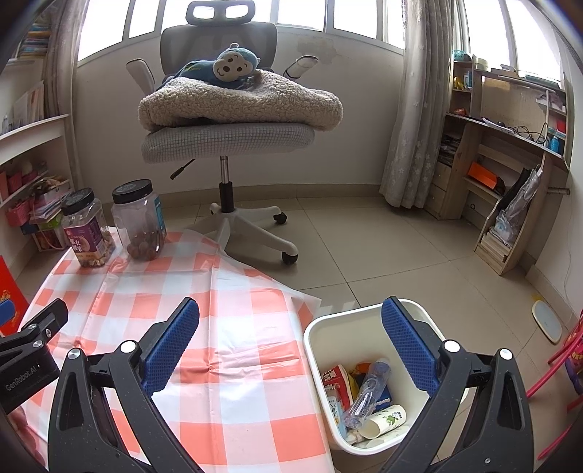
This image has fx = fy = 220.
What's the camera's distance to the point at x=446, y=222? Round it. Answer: 50 in.
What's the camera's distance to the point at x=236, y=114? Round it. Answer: 18 in.
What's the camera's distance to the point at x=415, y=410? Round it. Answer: 12 in.
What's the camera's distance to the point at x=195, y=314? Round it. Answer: 4 in.
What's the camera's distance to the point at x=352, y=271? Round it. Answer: 33 in.
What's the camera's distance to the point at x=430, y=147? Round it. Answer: 43 in.
